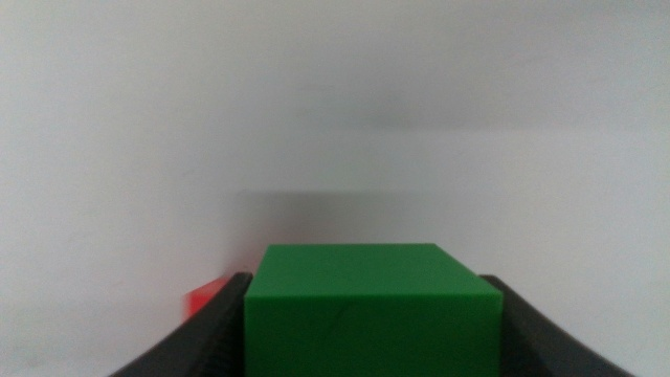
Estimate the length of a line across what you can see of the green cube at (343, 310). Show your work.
Real size ≈ 5.3 cm
Endpoints: (245, 310), (501, 310)
Size in the image = 501 - 245 = 256 px
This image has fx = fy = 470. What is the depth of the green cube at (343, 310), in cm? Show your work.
Distance = focal length * real size / size in the image = 470 * 5.3 / 256 = 9.7 cm
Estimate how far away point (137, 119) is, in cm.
24.7
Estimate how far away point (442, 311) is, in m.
0.10
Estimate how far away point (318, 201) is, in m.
0.24
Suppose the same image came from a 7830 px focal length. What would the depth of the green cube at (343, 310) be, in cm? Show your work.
Distance = focal length * real size / size in the image = 7830 * 5.3 / 256 = 162.1 cm
